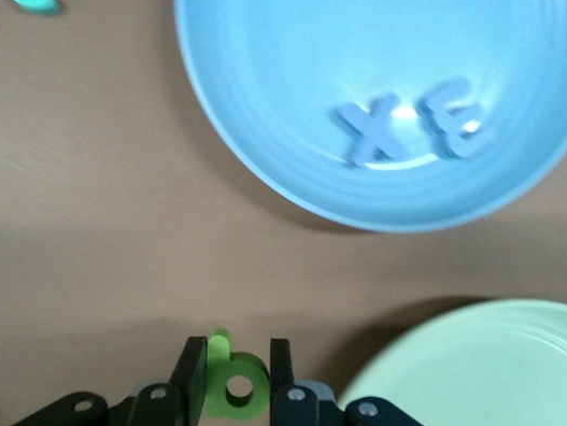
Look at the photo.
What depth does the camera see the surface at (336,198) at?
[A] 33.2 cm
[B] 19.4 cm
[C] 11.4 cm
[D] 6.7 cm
[B]
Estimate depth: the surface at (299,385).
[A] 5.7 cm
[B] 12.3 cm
[B]
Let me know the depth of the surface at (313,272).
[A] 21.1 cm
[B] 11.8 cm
[A]
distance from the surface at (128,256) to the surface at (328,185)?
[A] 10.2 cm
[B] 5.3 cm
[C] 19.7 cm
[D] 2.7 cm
[A]
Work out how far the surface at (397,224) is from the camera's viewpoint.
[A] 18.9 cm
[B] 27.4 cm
[A]
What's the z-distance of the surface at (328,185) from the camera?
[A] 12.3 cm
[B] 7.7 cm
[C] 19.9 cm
[C]
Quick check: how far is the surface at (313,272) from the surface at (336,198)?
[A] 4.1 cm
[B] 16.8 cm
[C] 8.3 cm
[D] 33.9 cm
[A]
